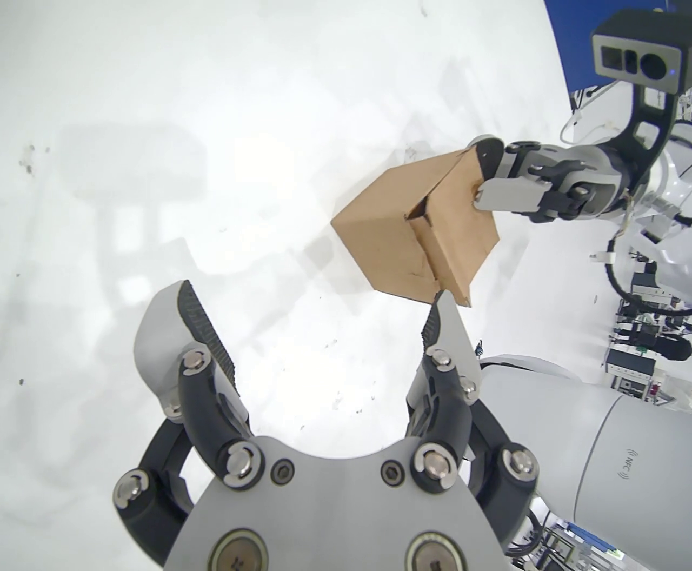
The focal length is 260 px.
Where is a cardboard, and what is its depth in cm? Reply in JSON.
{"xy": [414, 231], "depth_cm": 16.0}
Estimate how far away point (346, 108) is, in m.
0.197
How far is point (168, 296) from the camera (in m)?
0.091
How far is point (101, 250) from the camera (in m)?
0.134
